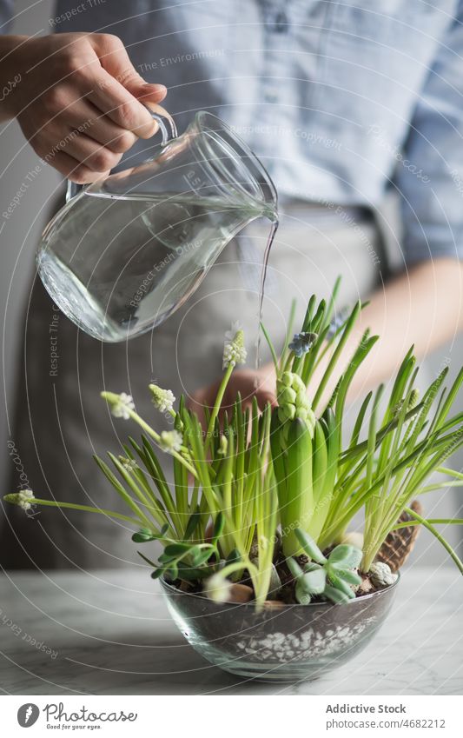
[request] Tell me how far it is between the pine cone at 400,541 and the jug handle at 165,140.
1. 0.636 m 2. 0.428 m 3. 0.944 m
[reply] 2
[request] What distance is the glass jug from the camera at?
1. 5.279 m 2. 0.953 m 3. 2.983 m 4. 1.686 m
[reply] 2
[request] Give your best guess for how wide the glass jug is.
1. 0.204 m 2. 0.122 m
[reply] 2
